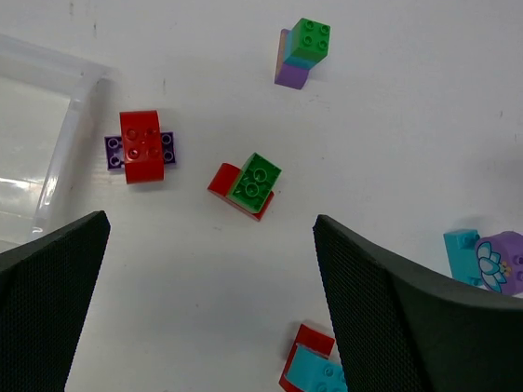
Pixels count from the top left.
Q: As the frame is displayed, does the red lego located at [141, 136] sit down or up from the purple lego located at [499, 252]?
A: up
Q: Is the width of the red lego located at [141, 136] shorter than 6.7 cm?
A: yes
Q: Robot gripper fingers open to 2 cm: is the green lego located at [253, 185] too wide to fit between them?
A: yes
Q: Which vertical direction in the image is the purple lego located at [499, 252] from the green lego located at [253, 185]? Answer up or down.
A: down
